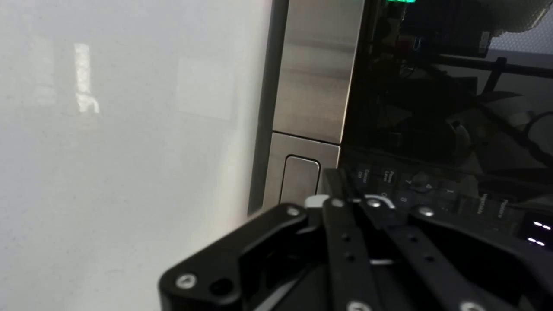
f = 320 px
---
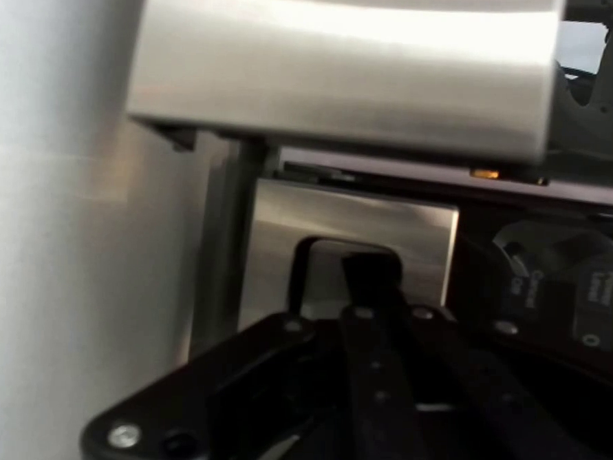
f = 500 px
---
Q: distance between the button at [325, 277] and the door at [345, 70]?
0.068 meters
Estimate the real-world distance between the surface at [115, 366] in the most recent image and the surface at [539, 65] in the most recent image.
0.116 meters
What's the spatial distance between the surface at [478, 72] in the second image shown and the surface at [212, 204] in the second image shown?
0.085 meters
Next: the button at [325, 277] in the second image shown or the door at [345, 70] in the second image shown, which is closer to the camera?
The door
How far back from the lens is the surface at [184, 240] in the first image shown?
0.218 meters
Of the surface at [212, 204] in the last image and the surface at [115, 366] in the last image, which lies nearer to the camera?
The surface at [115, 366] in the last image
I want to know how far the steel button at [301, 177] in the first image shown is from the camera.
0.274 meters
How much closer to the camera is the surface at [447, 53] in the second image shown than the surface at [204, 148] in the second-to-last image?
0.119 meters
